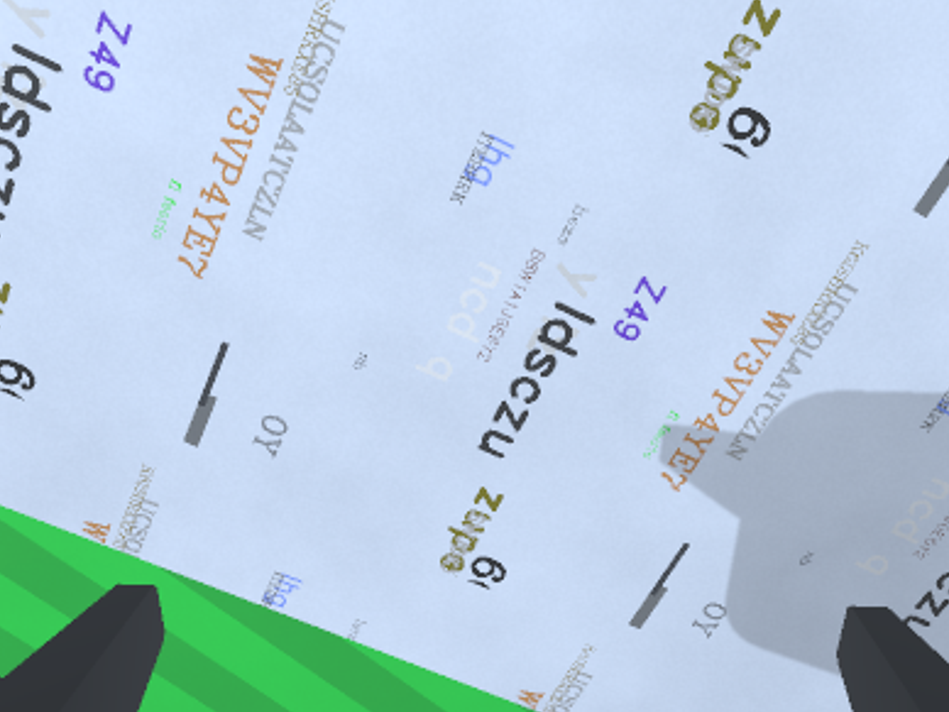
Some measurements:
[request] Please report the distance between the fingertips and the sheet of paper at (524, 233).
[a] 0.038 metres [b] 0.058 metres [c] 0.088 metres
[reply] [c]
